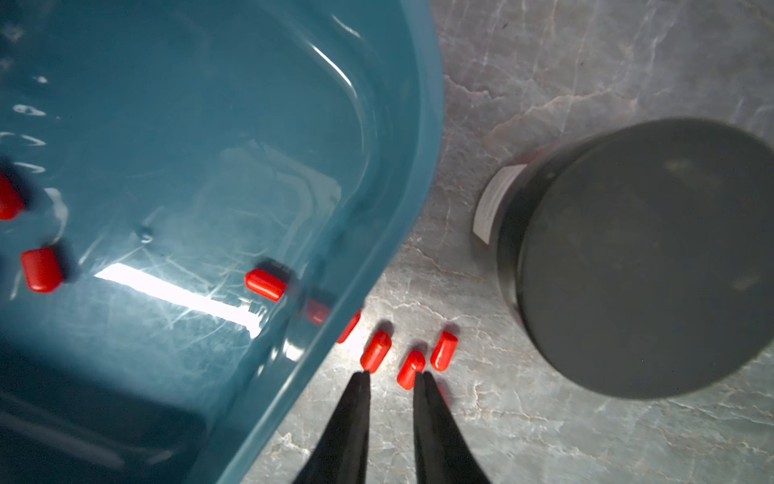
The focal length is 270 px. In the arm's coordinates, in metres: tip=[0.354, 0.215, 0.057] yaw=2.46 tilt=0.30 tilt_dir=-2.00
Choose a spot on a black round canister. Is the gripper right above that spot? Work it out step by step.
Black round canister: at (644, 259)
Where the gripper would land: (397, 326)
Error right in the image: about 0.064 m
Error up in the image: about 0.050 m
Image right, in the arm's axes = (cos(yaw), sin(yaw)) = (cos(2.46), sin(2.46)) = (-0.777, 0.630)
Image up, in the arm's axes = (-sin(yaw), cos(yaw)) = (-0.630, -0.777)
Move = error right * image right + error up * image up = 0.064 * (-0.777, 0.630) + 0.050 * (-0.630, -0.777) = (-0.081, 0.001) m
Goal = tip + move = (0.354, 0.215) + (-0.081, 0.001) = (0.273, 0.216) m
Length of the move = sqrt((-0.081)^2 + 0.001^2) = 0.081 m
Lined up (within 0.02 m)? 0.081 >= 0.02, so no
